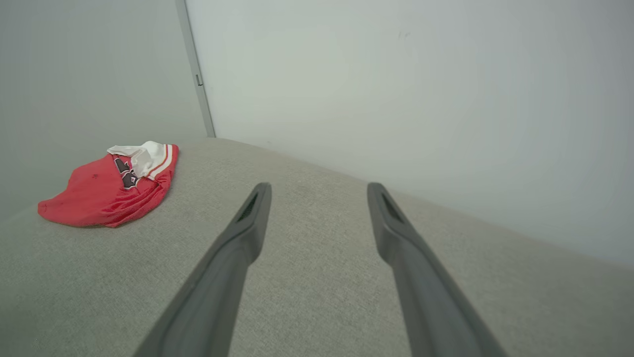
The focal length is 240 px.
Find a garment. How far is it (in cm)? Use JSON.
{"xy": [99, 195], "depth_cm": 36.5}
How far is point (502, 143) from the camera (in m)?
0.443
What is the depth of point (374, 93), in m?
0.536
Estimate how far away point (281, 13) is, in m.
0.574
